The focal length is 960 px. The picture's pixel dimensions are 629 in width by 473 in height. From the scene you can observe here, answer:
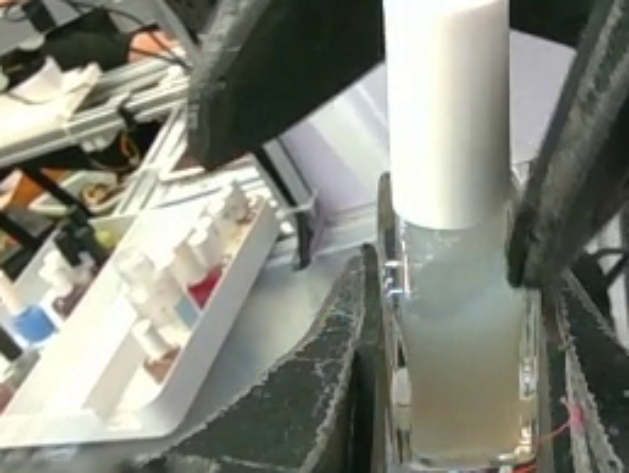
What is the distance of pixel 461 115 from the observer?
117 millimetres

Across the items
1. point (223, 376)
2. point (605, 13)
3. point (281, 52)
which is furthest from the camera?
point (223, 376)

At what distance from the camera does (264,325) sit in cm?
85.9

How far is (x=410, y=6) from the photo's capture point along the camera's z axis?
4.39 inches

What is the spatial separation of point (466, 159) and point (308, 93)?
34 mm

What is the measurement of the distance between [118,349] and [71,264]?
15.1 cm

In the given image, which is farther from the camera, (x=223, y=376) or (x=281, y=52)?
(x=223, y=376)

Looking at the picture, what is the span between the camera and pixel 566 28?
174 millimetres

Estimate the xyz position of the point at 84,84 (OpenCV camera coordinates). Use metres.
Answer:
(-0.334, -0.227, 1.468)

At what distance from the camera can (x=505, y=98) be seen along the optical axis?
0.394 feet

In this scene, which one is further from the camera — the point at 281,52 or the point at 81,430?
the point at 81,430

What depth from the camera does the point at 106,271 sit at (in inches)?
38.55

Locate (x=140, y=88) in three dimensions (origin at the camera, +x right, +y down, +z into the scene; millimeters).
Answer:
(-243, -212, 1407)

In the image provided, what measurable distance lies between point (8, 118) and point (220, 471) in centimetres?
144.7

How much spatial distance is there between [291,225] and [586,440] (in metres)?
0.84

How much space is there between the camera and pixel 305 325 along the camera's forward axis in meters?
0.83

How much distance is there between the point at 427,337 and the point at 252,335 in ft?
2.40

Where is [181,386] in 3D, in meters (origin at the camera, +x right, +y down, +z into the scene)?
(-0.103, 0.119, 0.808)

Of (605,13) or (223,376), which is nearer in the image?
(605,13)

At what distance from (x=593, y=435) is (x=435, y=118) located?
0.156 ft

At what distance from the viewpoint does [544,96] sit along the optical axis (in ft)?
2.69

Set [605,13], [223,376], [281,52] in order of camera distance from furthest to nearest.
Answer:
[223,376] → [281,52] → [605,13]

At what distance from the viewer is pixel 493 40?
0.11 meters
